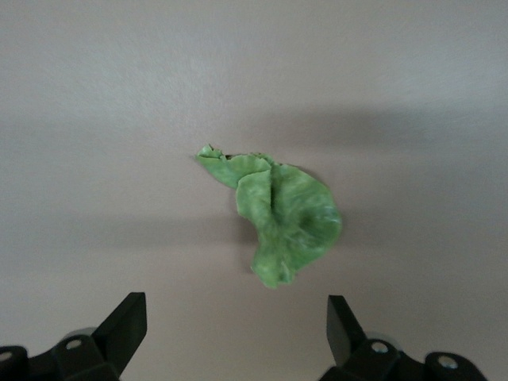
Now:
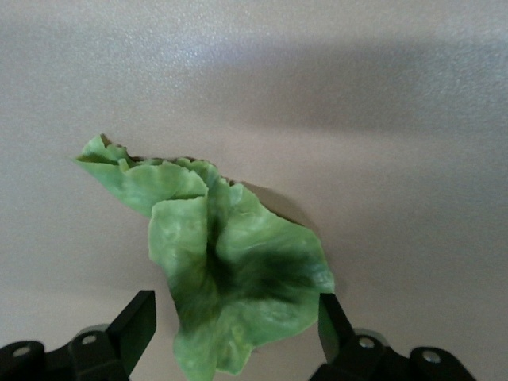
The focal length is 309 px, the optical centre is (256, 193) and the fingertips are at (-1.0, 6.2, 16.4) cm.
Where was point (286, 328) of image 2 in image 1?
[315, 251]
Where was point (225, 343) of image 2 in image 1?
[281, 263]
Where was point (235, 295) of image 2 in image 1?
[285, 231]
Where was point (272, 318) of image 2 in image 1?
[307, 246]
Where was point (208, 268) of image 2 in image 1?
[271, 212]
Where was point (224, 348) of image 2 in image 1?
[280, 267]
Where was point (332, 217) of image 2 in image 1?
[336, 178]
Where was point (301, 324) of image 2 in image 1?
[324, 247]
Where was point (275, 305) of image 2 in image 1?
[308, 238]
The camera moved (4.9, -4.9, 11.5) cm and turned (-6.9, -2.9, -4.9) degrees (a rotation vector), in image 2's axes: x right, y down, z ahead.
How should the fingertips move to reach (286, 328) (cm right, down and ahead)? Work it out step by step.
In image 1: (315, 251)
Lens distortion: small
Corrected for the turn = (315, 251) rotated by (6.9, 2.9, 4.9) degrees = (327, 219)
Disparity in y = 219 - 328 = -109 px
Pixels from centre = 219 - 193 = 26 px
Depth = (focal length · move down - pixels from centre · move ahead) / disparity = (309 · (-4.9) - 26 · 11.5) / (-109) = (-1514.1 - 299) / (-109) = -1813.1 / (-109) = 16.6 cm
Right of the camera = (x - centre x) · depth / focal length = (286 - 256) · 16.6 / 309 = 1.6 cm
Down from the camera = (y - centre y) · depth / focal length = (328 - 193) · 16.6 / 309 = 7.3 cm
Offset = (right, down, depth) - fingertips = (1.6, 7.3, 16.6) - (-1.0, 6.2, 16.4) = (2.6, 1.1, 0.2) cm
Between the fingers? maybe
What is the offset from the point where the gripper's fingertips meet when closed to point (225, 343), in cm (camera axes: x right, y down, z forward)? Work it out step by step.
In image 1: (281, 263)
Lens distortion: small
Corrected for the turn = (281, 263) rotated by (6.9, 2.9, 4.9) degrees = (292, 228)
Disparity in y = 228 - 343 = -115 px
Pixels from centre = 228 - 193 = 35 px
Depth = (focal length · move down - pixels from centre · move ahead) / disparity = (309 · (-4.9) - 35 · 11.5) / (-115) = (-1514.1 - 402.5) / (-115) = -1916.6 / (-115) = 16.7 cm
Right of the camera = (x - centre x) · depth / focal length = (225 - 256) · 16.7 / 309 = -1.7 cm
Down from the camera = (y - centre y) · depth / focal length = (343 - 193) · 16.7 / 309 = 8.1 cm
Offset = (right, down, depth) - fingertips = (-1.7, 8.1, 16.7) - (-1.0, 6.2, 16.4) = (-0.7, 1.9, 0.3) cm
Between the fingers? no
